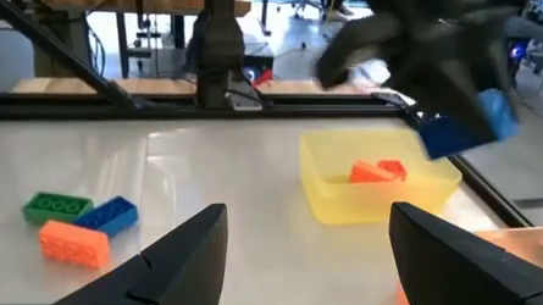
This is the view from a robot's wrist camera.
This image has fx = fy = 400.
Does the right side of the frame lie nearer to the blue block at (114, 216) than the left side does? Return JSON.
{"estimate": "no"}
Which direction, left or right, do you sweep the green block at (51, 206) to get it farther from the gripper, as the camera sees it? Return JSON.
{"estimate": "left"}
Turned upside down by a half turn, would the image show the green block at (51, 206) in its left half? Return JSON.
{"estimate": "no"}
To drag the orange block at (72, 244) toward the centre of the photo, which way should it be pulled, left or right? Return JSON.
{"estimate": "right"}
